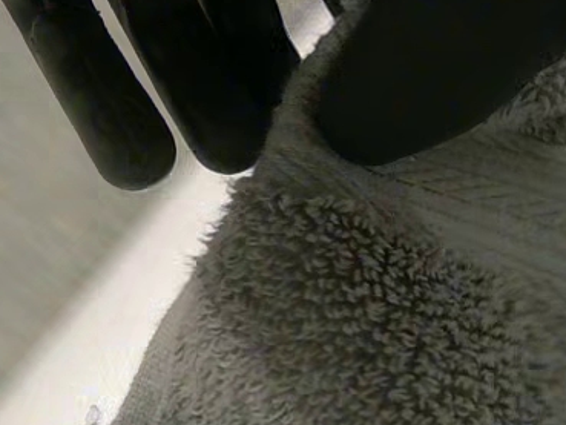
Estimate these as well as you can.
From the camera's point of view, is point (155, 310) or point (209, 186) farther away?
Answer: Of point (209, 186) and point (155, 310), the one sitting further away is point (209, 186).
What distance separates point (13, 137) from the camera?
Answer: As far as I can tell, point (13, 137) is 578 mm from the camera.
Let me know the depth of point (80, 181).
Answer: From where the picture was taken, point (80, 181) is about 614 mm away.
